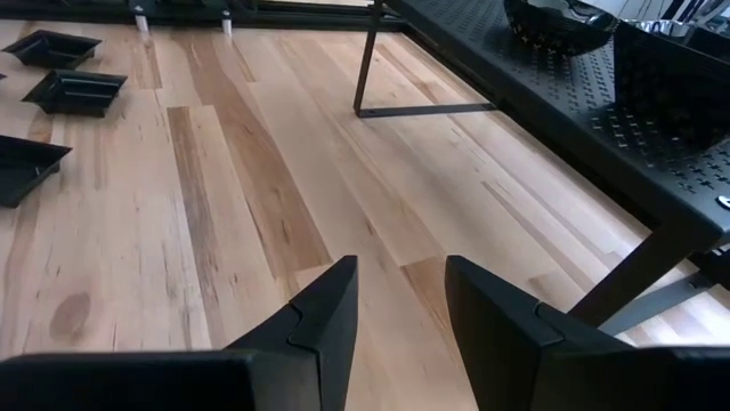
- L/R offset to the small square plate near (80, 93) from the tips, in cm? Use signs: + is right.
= -28.8
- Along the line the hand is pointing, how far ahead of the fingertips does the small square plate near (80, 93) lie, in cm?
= 26.3
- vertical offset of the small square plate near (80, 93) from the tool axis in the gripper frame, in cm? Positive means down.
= -3.7
